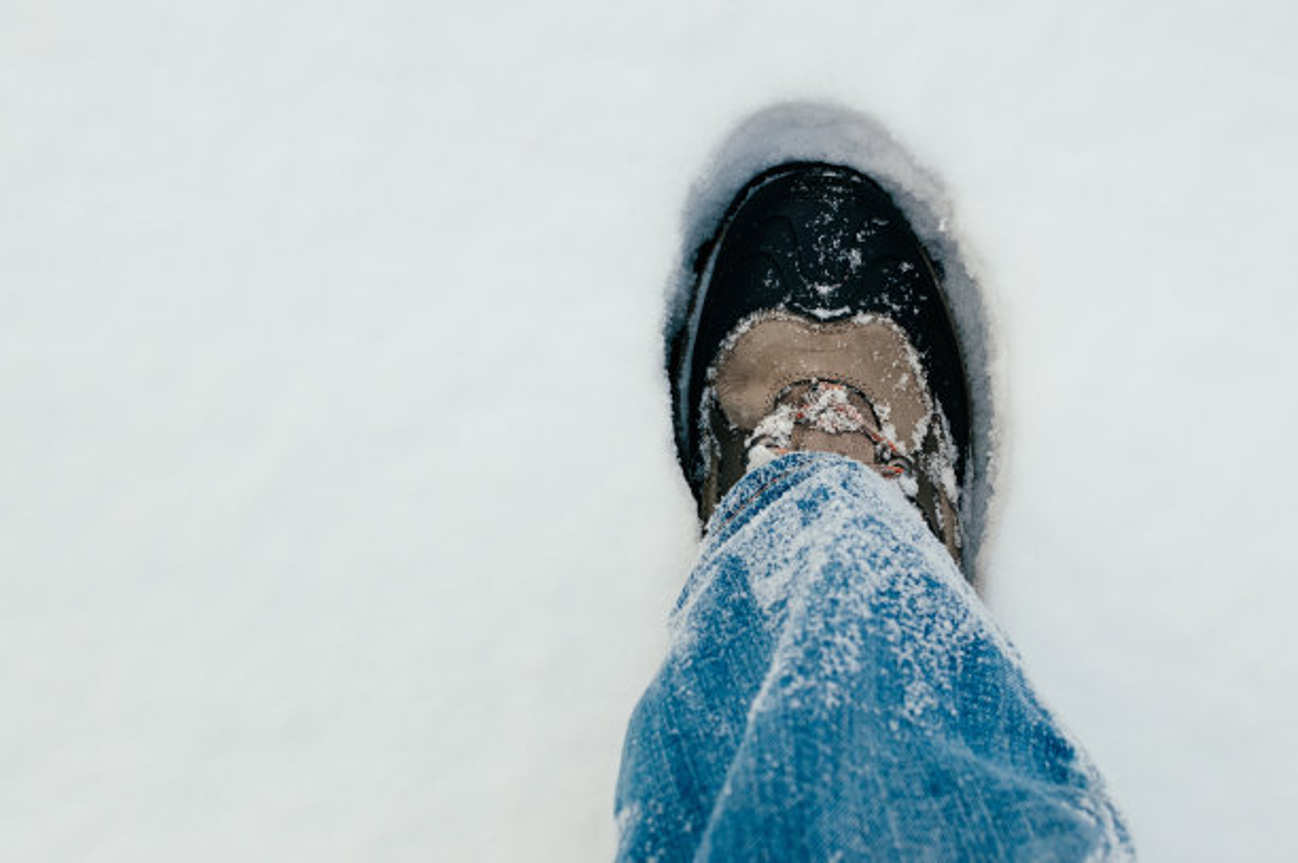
<question>Give your best guess for how wide the winter boot at (821, 342) is. In meters, please.</question>
<answer>0.118</answer>
<question>I'd like to know the width of the tan leather panel on boot at (823, 365). In meters, please.</question>
<answer>0.099</answer>
<question>Estimate how far from the lens the boot laces is. In meters, please.</question>
<answer>0.347</answer>
<question>The winter boot at (821, 342) — depth? In meters, please.</question>
<answer>0.362</answer>
<question>I'd like to know the distance between the winter boot at (821, 342) and the boot laces at (826, 420). In meters, please.</question>
<answer>0.035</answer>
